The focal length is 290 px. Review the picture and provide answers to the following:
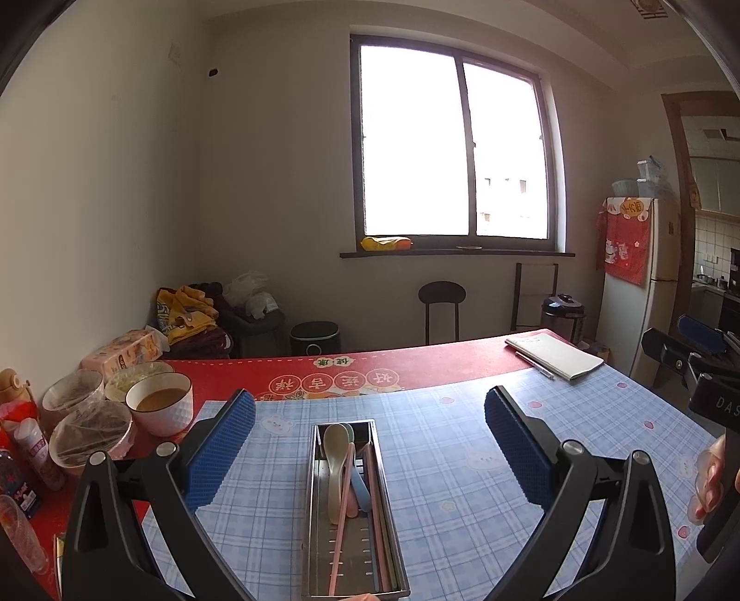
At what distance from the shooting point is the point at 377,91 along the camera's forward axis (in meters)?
1.31

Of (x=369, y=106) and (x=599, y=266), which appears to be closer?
(x=369, y=106)

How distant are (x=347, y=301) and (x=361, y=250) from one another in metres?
0.27

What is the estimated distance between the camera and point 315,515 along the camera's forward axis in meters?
0.28

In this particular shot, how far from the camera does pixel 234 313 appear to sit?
1.09 meters

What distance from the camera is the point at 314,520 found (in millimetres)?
272

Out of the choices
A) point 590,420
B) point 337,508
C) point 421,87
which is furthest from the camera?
point 421,87

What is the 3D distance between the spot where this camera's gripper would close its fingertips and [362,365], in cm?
56.8

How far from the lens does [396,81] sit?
1.30 m

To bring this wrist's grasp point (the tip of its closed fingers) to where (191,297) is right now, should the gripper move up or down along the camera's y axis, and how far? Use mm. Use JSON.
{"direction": "up", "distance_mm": 76}

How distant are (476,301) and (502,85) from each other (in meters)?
1.55

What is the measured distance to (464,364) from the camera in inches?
26.13

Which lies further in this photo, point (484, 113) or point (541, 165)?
point (541, 165)

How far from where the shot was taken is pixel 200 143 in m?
1.14

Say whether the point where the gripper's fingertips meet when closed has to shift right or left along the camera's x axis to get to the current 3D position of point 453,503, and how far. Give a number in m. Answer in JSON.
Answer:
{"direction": "right", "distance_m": 0.110}

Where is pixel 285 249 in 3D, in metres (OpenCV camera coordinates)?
(-0.410, -0.285, 1.351)

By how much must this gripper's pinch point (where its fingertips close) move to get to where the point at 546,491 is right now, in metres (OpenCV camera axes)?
(0.050, 0.017, -0.075)

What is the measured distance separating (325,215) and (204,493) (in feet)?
4.56

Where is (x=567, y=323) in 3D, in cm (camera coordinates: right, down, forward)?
(106.7, 8.5, 124.8)

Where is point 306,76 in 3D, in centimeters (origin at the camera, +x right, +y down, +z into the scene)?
(-33.0, -123.8, 113.1)

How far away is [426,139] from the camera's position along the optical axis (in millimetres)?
1429

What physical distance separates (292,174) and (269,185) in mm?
123

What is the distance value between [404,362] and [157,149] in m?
1.26

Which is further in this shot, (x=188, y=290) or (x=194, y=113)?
(x=194, y=113)

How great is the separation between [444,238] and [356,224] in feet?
1.71

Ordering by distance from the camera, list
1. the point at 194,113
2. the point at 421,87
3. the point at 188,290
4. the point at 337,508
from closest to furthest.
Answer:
the point at 337,508, the point at 188,290, the point at 194,113, the point at 421,87

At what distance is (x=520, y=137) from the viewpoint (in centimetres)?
149.2
